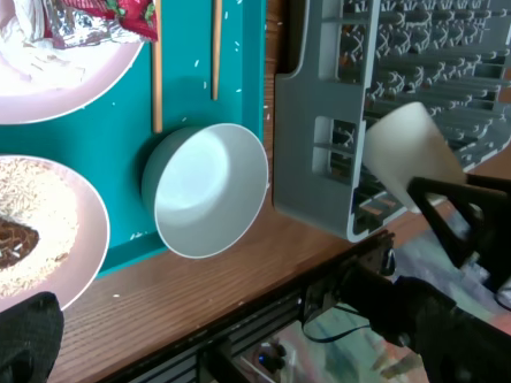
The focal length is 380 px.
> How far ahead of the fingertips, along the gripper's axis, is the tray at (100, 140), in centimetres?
around 19.8 centimetres
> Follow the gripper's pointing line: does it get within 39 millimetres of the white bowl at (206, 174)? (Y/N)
N
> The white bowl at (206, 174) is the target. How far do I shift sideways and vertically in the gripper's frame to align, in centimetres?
3.4 centimetres left and 8.0 centimetres down
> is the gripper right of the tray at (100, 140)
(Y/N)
Y
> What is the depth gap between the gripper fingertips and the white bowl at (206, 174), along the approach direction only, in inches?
around 10.0 inches
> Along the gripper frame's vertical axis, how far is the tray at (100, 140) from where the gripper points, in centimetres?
2.6 centimetres down
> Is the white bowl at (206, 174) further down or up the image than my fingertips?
up
